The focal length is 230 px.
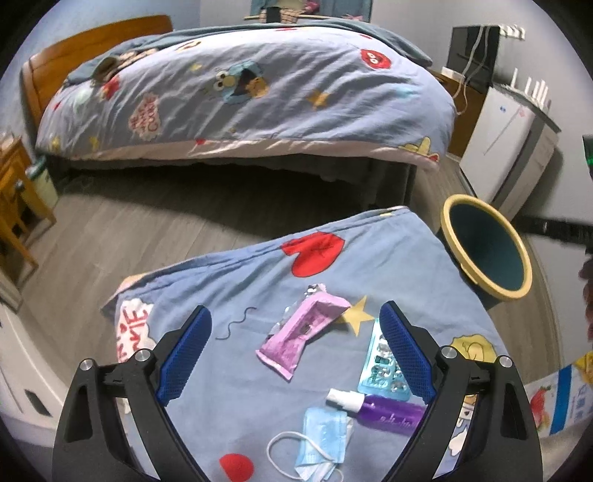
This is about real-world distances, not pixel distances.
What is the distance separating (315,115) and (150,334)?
0.485 meters

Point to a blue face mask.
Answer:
[322, 441]

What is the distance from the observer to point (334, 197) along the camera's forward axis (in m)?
0.759

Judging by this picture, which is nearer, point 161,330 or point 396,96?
point 161,330

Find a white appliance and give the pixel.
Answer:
(508, 147)

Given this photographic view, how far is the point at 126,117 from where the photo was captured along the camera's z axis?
50.7 centimetres

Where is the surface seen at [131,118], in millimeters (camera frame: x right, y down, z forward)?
(-534, -411, 508)

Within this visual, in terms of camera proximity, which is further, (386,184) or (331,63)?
(386,184)

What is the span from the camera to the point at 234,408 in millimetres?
189

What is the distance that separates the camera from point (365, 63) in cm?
35.5

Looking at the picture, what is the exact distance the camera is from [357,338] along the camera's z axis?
25.0 cm

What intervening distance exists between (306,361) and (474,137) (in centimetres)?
125.9

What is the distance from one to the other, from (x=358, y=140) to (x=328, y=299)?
12.08 inches

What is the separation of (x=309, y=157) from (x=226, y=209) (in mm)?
317

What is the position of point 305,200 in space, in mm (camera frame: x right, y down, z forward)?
(30, -147, 739)

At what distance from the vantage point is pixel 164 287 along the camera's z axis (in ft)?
0.843

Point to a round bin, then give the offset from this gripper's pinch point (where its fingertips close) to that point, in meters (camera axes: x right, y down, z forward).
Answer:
(488,247), offset (0.481, -0.029, 0.292)

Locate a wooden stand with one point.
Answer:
(15, 200)

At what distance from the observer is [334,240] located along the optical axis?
33.0cm

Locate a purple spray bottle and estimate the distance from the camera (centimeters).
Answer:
(385, 407), 17.5 centimeters

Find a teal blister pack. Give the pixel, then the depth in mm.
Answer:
[383,370], 218 mm

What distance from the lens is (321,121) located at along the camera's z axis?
1.383 feet

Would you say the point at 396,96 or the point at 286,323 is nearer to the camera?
the point at 286,323
